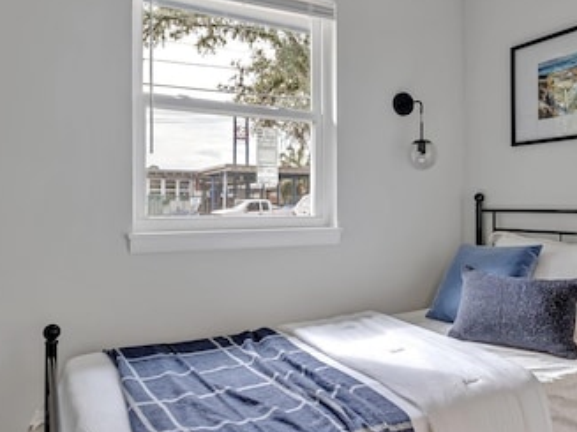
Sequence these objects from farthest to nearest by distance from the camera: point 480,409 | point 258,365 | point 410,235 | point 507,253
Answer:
1. point 410,235
2. point 507,253
3. point 258,365
4. point 480,409

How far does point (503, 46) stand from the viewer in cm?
289

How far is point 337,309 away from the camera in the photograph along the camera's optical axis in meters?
2.80

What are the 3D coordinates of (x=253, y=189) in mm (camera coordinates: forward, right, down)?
(2686, -157, -125)

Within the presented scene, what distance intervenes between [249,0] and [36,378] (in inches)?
71.9

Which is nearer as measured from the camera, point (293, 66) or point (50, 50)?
point (50, 50)

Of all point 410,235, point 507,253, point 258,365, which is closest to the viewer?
point 258,365

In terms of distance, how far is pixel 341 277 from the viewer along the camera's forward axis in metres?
2.81

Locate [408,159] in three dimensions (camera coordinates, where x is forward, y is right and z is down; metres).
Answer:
(2.99, 0.67, -0.31)

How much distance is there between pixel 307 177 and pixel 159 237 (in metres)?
0.81

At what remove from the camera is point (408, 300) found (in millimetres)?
2999

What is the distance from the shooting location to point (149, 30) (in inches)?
97.2

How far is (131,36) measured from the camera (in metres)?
2.39

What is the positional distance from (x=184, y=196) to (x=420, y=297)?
141 centimetres

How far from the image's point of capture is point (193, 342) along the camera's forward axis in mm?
2319

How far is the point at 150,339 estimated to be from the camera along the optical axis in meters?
2.42

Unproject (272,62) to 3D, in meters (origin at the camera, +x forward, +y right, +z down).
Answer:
(2.74, -0.07, -0.75)

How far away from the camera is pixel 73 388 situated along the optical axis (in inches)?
70.2

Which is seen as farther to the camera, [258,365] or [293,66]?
[293,66]

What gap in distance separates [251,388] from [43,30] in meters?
1.55

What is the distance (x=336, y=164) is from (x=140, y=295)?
1108 millimetres

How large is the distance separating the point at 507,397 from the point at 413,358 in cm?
38

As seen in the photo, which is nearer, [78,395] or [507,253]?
[78,395]
